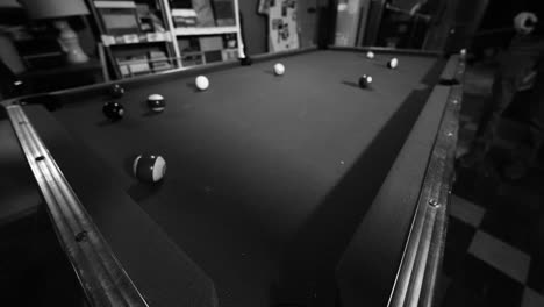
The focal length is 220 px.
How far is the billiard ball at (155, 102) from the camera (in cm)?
102.6
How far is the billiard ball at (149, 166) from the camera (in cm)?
57.2
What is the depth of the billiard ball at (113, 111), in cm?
92.7
